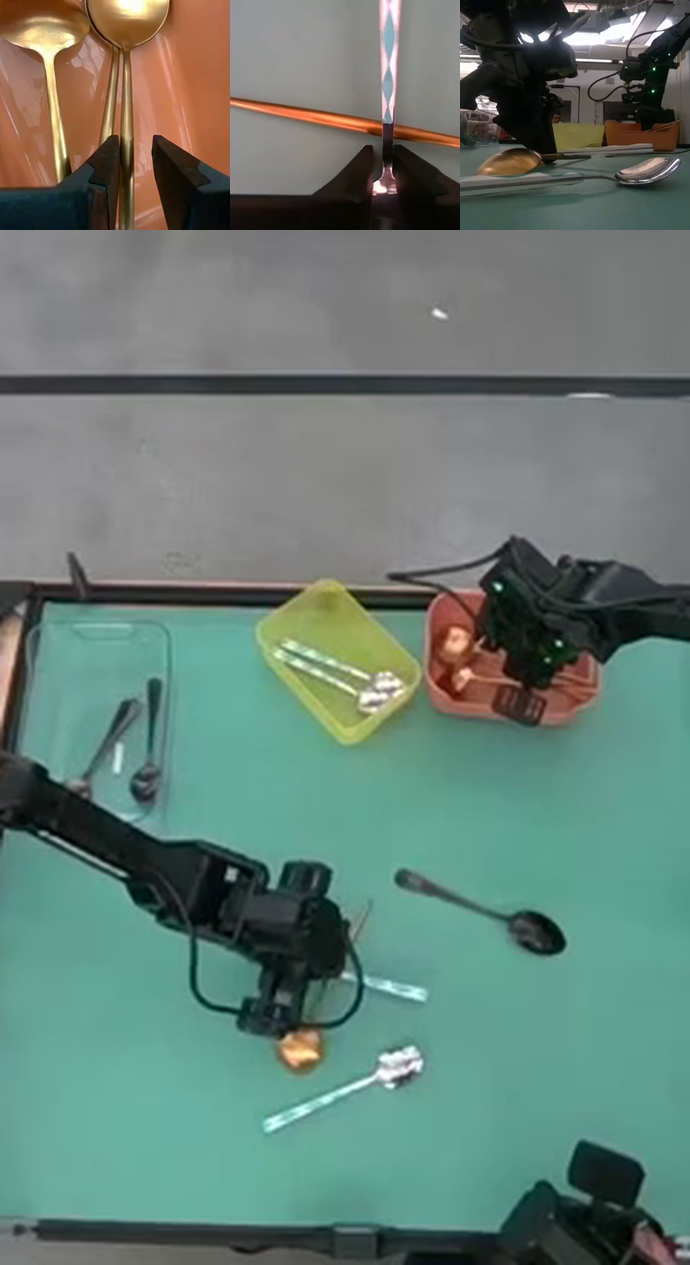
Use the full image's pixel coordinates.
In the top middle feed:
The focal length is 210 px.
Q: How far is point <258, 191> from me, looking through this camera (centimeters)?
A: 11.2 centimeters or so.
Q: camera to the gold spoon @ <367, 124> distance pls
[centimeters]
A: Roughly 10.5 centimeters.
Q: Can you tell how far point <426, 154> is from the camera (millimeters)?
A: I'd estimate 106 millimeters.
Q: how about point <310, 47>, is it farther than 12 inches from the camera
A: no
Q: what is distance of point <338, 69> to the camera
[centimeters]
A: The depth is 11.7 centimeters.
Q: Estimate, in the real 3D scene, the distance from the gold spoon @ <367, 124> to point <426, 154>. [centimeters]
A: Just about 3.5 centimeters.
